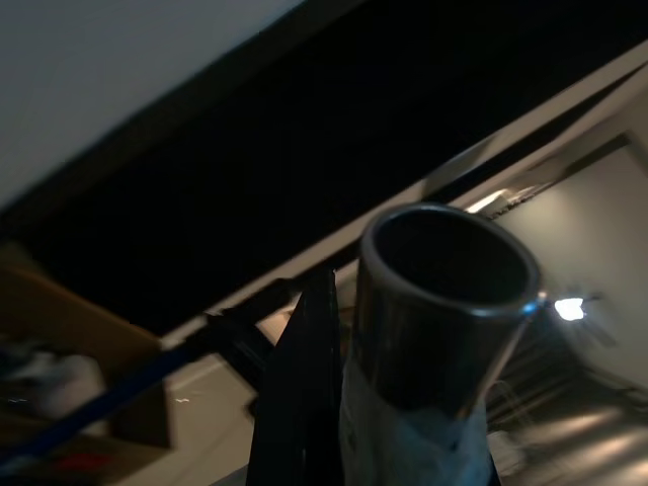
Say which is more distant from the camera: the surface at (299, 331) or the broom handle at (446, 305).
The surface at (299, 331).
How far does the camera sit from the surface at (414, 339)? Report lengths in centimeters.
6.5 centimeters.
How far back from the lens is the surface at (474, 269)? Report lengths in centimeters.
7.7 centimeters.
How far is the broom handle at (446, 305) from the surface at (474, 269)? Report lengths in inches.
0.7 inches.
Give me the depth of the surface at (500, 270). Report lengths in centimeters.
7.3 centimeters.
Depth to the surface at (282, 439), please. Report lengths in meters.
0.075 meters.
